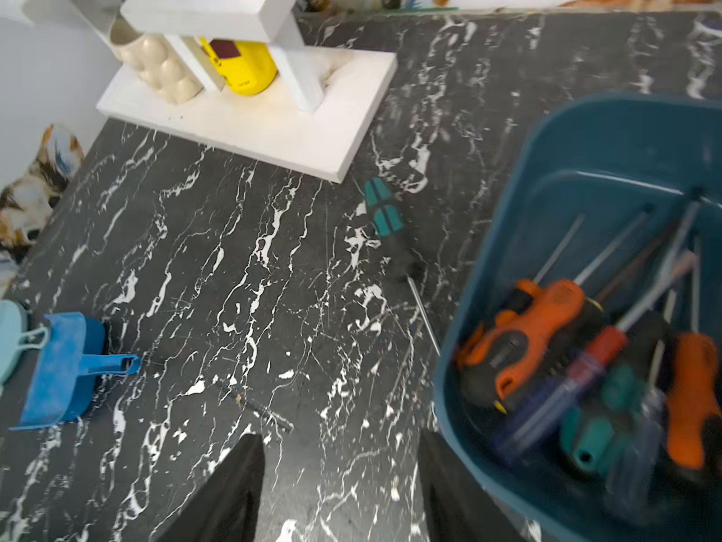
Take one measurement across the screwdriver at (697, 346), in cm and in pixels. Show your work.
Physical size ≈ 12.9 cm
Opposite edges: (696, 486), (699, 260)
Size in the image = √((699 - 696)² + (486 - 260)²) = 226 px
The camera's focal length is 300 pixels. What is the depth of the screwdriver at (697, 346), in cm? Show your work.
Distance from the camera = focal length · physical size / size in the image = 300 · 12.9 / 226 = 17.1 cm
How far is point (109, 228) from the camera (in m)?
0.414
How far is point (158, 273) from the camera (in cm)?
36.4
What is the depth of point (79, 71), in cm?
53.8
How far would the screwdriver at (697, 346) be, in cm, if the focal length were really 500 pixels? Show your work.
Distance from the camera = focal length · physical size / size in the image = 500 · 12.9 / 226 = 28.5 cm
